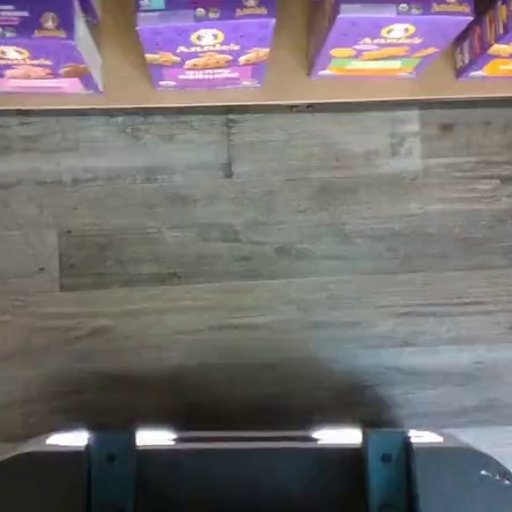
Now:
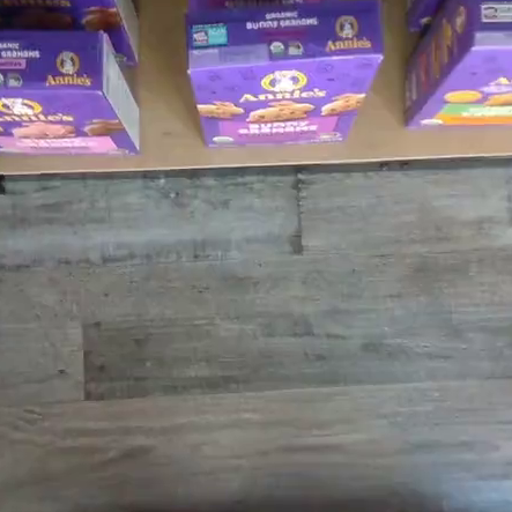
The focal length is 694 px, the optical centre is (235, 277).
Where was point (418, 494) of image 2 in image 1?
[317, 360]
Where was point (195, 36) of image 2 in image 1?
[141, 2]
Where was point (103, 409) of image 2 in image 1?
[74, 298]
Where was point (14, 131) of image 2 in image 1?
[6, 72]
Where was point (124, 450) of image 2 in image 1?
[91, 329]
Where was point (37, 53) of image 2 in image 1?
[26, 13]
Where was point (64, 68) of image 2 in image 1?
[46, 24]
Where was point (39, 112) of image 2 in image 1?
[27, 57]
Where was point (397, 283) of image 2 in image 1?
[304, 201]
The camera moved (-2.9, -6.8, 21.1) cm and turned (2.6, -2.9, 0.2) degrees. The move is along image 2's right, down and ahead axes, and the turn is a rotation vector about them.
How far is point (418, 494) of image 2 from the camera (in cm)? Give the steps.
Same point in image 1: (317, 360)
Lens distortion: small
With the camera's turn undone = (317, 360) rotated by (-2.6, 2.9, -0.2) degrees = (354, 393)
Parallax in y = 393 - 494 = -101 px
Pixels from centre = 393 - 277 = 116 px
Depth = (focal length * move down - pixels from centre * move ahead) / parallax = (694 * (-6.8) - 116 * 21.1) / (-101) = (-4719.2 - 2447.6) / (-101) = -7166.8 / (-101) = 71.0 cm
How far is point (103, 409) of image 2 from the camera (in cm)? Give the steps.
Same point in image 1: (74, 298)
Lens distortion: small
With the camera's turn undone = (74, 298) rotated by (-2.6, 2.9, -0.2) degrees = (110, 330)
Parallax in y = 330 - 409 = -79 px
Pixels from centre = 330 - 277 = 53 px
Depth = (focal length * move down - pixels from centre * move ahead) / parallax = (694 * (-6.8) - 53 * 21.1) / (-79) = (-4719.2 - 1118.3) / (-79) = -5837.5 / (-79) = 73.9 cm
